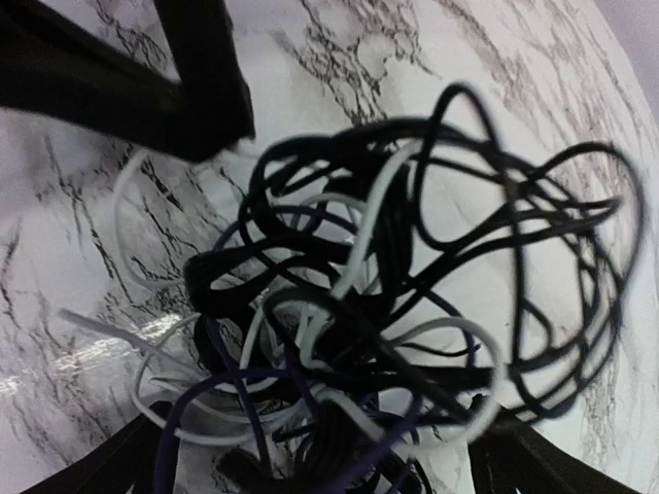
**Question:** Could you check which is nearer to the camera, point (379,111) or point (562,48)?
**Answer:** Looks like point (379,111).

**Question:** Checking: how far is point (106,28) from my camera right now?
**Answer:** The camera is 0.102 meters from point (106,28).

**Question:** camera-to-point (302,20) minus camera-to-point (18,236)?
**Answer:** My estimate is 0.036 meters.

**Question:** Distance from camera to point (295,100): does it exceed 0.23 meters?
**Answer:** no

**Question:** How far off is point (47,444) from whoever took this picture?
**Answer:** It's about 0.082 meters away.

**Question:** If I drew a straight line from point (379,111) to point (106,28), how long would it be?
**Answer:** I'd say 0.113 meters.

**Question:** If I drew a straight line from point (295,100) to point (302,20), how long would it be?
**Answer:** It's about 0.040 meters.

**Question:** How far apart are point (562,48) and point (18,236) in real space, point to point?
**Answer:** approx 0.308 meters

